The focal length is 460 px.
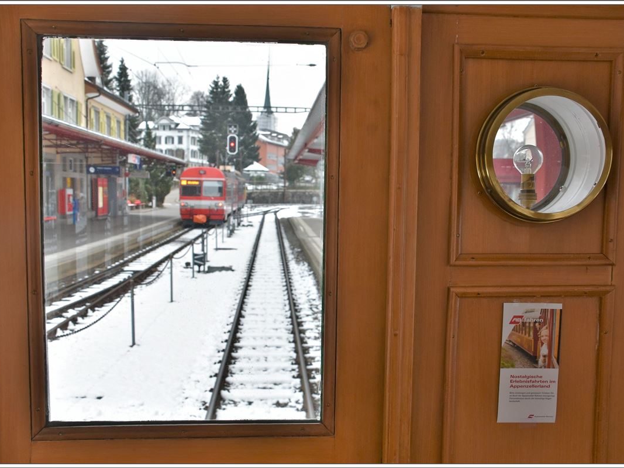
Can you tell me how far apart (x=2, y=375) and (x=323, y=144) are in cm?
132

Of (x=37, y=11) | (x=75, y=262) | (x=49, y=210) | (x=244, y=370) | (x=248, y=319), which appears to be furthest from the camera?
(x=75, y=262)

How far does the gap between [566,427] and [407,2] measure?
158 cm

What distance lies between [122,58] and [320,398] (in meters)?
10.3

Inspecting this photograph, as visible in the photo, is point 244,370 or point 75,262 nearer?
point 244,370

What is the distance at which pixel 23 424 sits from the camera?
156 cm

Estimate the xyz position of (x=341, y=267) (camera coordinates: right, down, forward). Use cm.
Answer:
(10, 11, 156)

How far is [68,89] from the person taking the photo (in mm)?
4104

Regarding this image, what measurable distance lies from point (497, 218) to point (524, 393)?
634 millimetres

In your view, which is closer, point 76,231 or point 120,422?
point 120,422

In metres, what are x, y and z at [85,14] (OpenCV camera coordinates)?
(-0.72, -0.70, 1.46)

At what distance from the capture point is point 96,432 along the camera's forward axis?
1.58m

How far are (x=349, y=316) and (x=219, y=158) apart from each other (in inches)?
599

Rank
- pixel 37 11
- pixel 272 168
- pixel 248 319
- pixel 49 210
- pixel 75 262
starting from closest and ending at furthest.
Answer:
pixel 37 11
pixel 49 210
pixel 248 319
pixel 75 262
pixel 272 168

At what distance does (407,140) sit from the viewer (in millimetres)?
1495

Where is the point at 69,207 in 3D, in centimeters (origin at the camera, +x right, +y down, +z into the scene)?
(-457, -49, 864)

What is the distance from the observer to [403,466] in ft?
5.19

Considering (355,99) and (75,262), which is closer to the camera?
(355,99)

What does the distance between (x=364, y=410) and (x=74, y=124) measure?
4.73 m

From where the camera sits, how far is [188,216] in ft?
52.6

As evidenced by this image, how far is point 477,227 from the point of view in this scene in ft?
5.14

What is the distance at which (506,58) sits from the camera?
5.01 feet

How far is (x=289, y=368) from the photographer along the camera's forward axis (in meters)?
5.05
